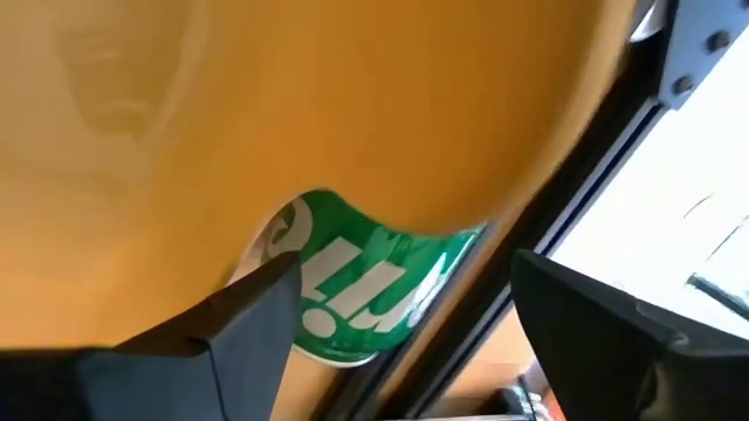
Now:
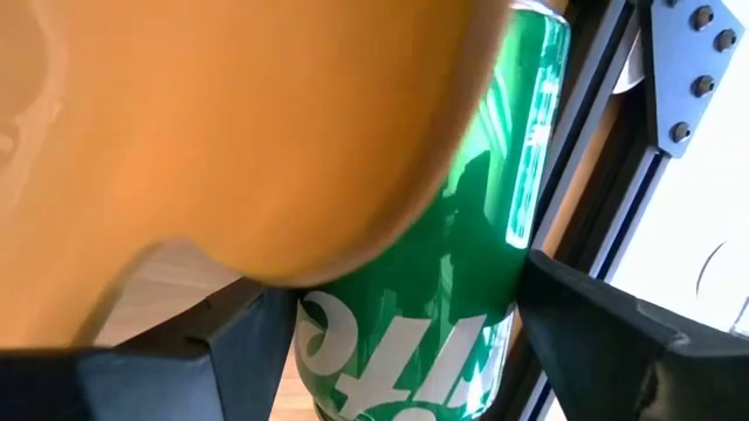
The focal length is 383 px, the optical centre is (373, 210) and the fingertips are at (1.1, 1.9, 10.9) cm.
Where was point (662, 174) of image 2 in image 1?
[655, 125]
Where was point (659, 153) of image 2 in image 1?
[657, 105]
